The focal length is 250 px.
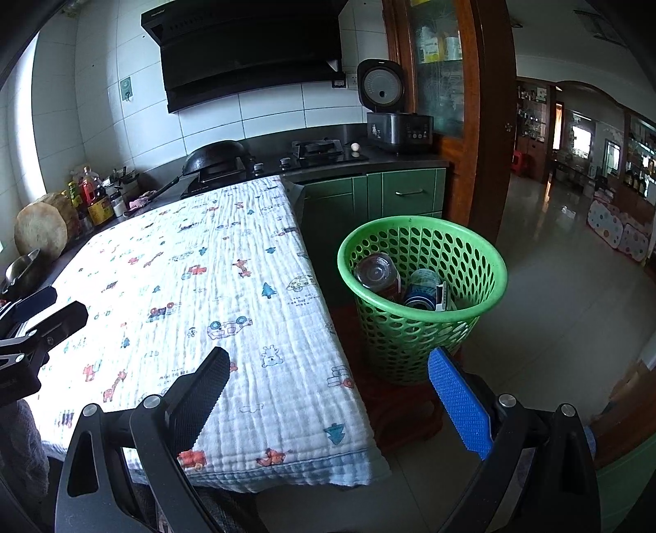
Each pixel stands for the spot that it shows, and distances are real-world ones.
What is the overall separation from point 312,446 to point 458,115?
4.071ft

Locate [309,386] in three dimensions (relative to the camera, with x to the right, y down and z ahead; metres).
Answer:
(-0.015, 0.090, 0.199)

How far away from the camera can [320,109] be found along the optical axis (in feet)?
3.672

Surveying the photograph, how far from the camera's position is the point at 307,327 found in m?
0.251

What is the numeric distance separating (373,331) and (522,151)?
5378mm

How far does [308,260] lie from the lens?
0.353m

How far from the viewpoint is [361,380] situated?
1.558ft

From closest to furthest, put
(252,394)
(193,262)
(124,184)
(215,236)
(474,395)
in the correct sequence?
1. (474,395)
2. (252,394)
3. (193,262)
4. (215,236)
5. (124,184)

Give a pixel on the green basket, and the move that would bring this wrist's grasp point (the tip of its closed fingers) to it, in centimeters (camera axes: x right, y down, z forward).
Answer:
(422, 246), offset (19.2, -10.2, 35.2)

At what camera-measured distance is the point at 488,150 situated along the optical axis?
2.582 feet

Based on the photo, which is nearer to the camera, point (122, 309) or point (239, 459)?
point (239, 459)

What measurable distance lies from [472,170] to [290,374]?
104.7 centimetres

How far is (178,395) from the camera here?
7.0 centimetres

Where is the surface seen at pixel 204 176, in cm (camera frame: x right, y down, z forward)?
(-51.4, -43.0, 90.6)

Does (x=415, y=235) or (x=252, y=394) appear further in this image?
(x=415, y=235)

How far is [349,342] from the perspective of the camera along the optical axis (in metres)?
0.546

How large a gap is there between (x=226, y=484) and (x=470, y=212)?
1170 mm

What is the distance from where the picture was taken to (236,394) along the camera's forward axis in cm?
19.5
